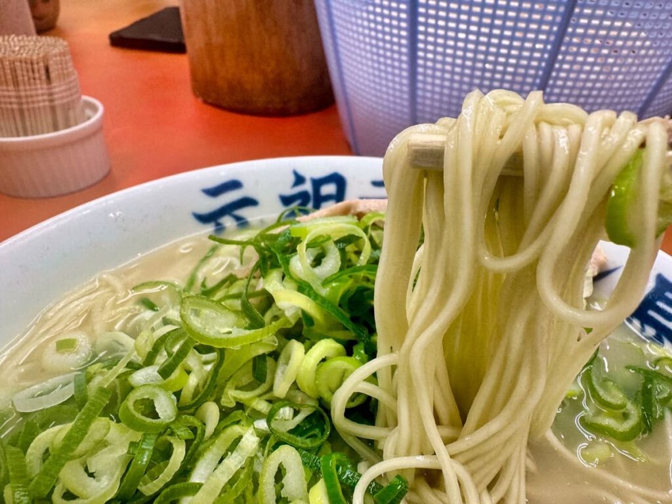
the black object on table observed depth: 544 millimetres
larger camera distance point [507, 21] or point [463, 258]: point [507, 21]
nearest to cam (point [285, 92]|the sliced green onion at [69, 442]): the sliced green onion at [69, 442]
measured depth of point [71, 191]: 364 millimetres
